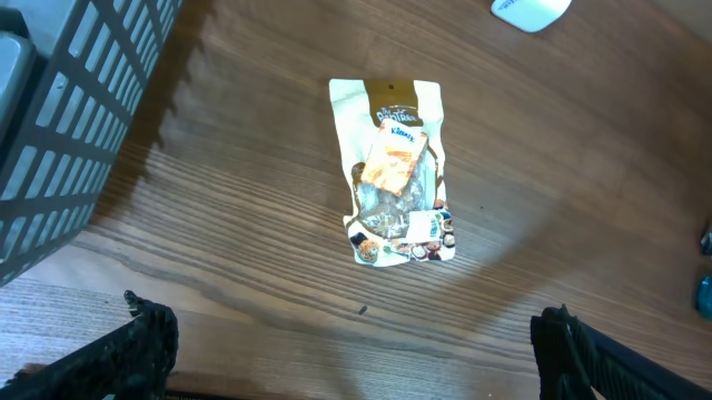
Q1. Left or right: which way must the jaws travel to line up with the packet at (386, 110)? Reply in plain English.
A1. Right, no doubt.

Q2. Tell me how much farther the gripper must advance to line up with the packet at (386, 110). Give it in centimeters. Reply in plain English.
A2. 35.8 cm from the fingertips.

